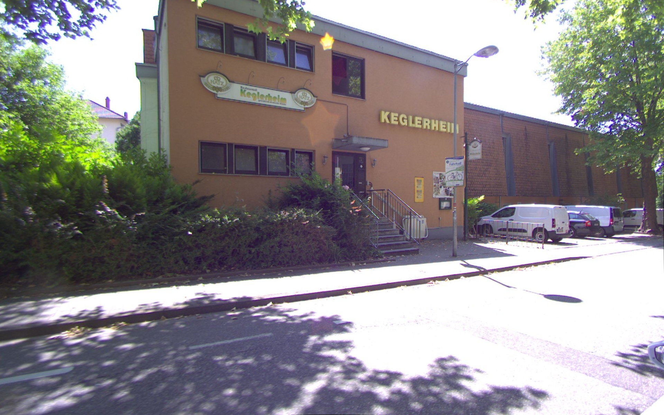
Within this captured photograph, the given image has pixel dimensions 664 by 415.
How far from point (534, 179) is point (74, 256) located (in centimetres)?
2629

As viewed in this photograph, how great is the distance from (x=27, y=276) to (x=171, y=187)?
3.18 metres

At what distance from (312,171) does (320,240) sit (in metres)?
3.78

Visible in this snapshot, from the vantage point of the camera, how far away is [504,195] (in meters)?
23.6

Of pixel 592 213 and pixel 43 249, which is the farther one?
pixel 592 213

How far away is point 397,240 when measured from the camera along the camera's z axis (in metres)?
10.7

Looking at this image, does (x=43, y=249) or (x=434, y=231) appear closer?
(x=43, y=249)

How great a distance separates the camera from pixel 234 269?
7.07 m

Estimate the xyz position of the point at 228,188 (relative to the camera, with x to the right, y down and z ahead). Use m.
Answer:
(-3.18, -0.62, 10.20)

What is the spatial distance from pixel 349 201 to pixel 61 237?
5.72 m

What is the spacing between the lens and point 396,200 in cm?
1371

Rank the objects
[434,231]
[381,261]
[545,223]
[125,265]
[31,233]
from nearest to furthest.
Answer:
[31,233], [125,265], [381,261], [434,231], [545,223]

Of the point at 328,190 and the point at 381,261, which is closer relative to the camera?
the point at 381,261

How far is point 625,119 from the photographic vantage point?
67.5 ft

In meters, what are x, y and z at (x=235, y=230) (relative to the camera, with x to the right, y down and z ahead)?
(-2.11, 0.42, 7.24)

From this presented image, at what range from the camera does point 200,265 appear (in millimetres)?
6779

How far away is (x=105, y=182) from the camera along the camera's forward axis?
22.1ft

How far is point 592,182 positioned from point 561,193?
5.73m

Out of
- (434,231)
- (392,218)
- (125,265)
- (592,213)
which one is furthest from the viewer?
(592,213)

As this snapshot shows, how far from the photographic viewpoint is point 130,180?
22.1 ft

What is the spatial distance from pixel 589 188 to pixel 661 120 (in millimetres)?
10422

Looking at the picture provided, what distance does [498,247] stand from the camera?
12.7m

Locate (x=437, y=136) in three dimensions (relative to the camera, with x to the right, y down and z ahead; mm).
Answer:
(4479, -3094, 14866)
